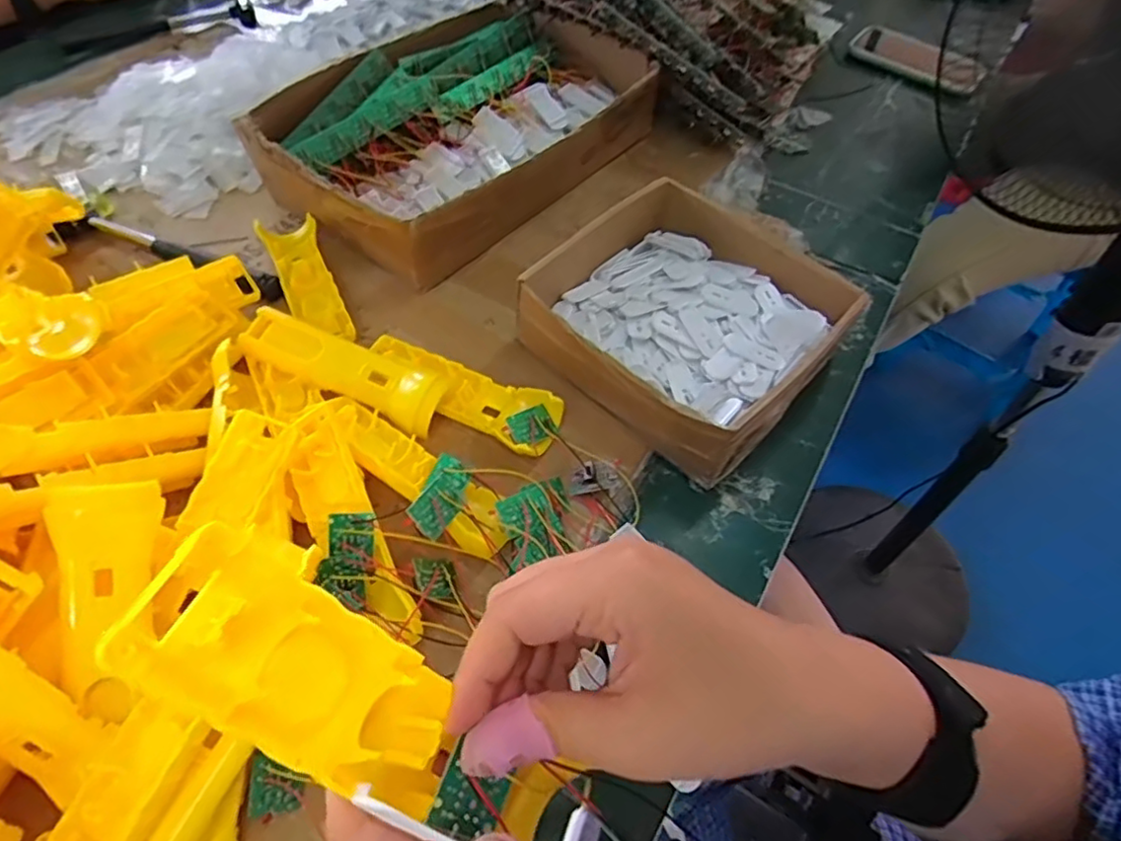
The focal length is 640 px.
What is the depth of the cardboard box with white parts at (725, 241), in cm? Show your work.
Edges: (570, 236), (787, 411)
Physical size ~ 22.5 cm
Size in pixels = sqrt((787 - 570)**2 + (411 - 236)**2) = 279 px
Depth = focal length * physical size / size in pixels = 640 * 22.5 / 279 = 51.6 cm
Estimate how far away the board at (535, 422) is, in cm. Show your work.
Edges: (509, 435), (552, 419)
Physical size ~ 3.4 cm
Size in pixels = sqrt((552 - 509)**2 + (435 - 419)**2) = 46 px
Depth = focal length * physical size / size in pixels = 640 * 3.4 / 46 = 47.3 cm
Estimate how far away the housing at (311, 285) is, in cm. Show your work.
Edges: (307, 215), (354, 341)
Physical size ~ 11.8 cm
Size in pixels = sqrt((354 - 307)**2 + (341 - 215)**2) = 134 px
Depth = focal length * physical size / size in pixels = 640 * 11.8 / 134 = 56.4 cm
